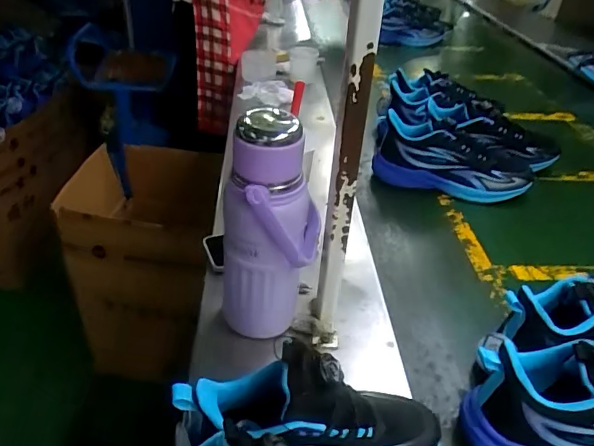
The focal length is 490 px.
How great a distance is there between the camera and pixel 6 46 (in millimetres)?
1740

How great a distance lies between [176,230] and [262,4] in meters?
0.84

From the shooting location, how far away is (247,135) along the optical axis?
44.8 cm

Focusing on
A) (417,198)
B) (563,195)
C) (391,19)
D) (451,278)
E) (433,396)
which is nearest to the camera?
(433,396)

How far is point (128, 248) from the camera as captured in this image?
3.616 ft

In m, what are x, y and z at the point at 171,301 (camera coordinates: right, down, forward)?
(-0.304, 0.190, 1.172)

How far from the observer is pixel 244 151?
1.483 ft

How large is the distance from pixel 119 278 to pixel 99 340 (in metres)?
0.24

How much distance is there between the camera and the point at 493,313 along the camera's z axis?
0.69m

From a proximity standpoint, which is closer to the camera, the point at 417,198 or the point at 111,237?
the point at 417,198

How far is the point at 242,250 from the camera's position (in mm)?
501

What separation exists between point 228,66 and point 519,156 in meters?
0.92

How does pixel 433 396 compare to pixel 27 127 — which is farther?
pixel 27 127

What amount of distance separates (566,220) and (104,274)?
1.05m

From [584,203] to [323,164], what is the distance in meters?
0.56

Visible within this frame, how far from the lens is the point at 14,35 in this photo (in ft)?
5.75

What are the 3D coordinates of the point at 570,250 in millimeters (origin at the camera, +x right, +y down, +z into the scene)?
(583, 60, 1086)

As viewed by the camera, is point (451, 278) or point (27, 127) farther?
point (27, 127)

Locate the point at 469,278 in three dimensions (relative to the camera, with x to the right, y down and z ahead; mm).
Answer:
(253, 81, 737)

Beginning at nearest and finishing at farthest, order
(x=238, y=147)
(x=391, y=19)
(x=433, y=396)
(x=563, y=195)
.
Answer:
(x=238, y=147) < (x=433, y=396) < (x=563, y=195) < (x=391, y=19)

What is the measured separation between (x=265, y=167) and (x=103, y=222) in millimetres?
755

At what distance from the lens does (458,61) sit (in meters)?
2.12

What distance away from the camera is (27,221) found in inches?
60.43
